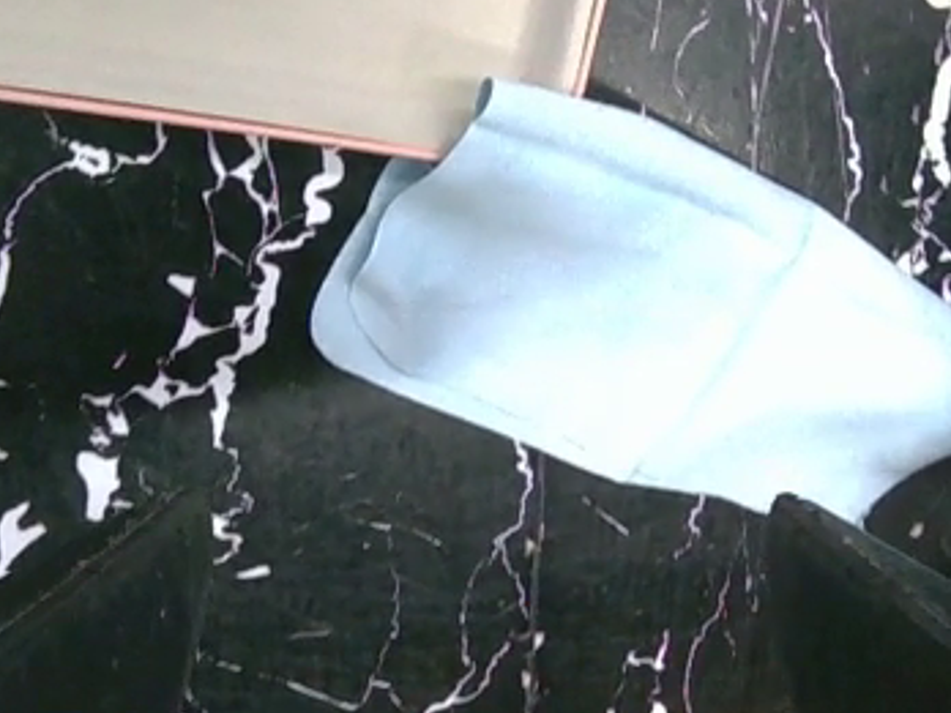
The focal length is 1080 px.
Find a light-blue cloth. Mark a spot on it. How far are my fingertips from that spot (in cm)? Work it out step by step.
Where the fingertips would meet: at (485, 522), depth ≈ 14.9 cm
Light-blue cloth: at (588, 288), depth ≈ 20.2 cm
Ahead = object depth − fingertip depth = 20.2 − 14.9 = 5.3 cm
Right of the fingertips ≈ 1.9 cm
Down from the fingertips ≈ -3.8 cm
Total distance = √(ahead² + right² + down²) = √(5.3² + 1.9² + (-3.8)²) = 6.8 cm
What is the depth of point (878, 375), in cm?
22.9
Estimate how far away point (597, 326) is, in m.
0.207
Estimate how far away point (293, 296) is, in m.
0.192
